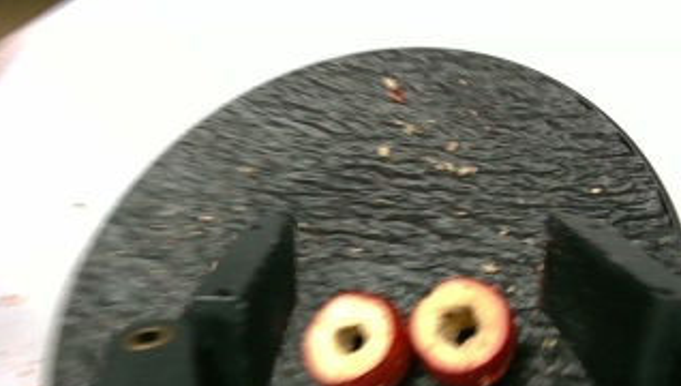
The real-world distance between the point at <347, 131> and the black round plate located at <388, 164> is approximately 2.7cm.
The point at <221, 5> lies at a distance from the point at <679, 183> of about 31.0cm.
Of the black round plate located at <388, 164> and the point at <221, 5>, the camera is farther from the point at <221, 5>.
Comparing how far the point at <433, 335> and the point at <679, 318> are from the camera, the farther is the point at <433, 335>.
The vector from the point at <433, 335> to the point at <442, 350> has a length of 0.5cm.
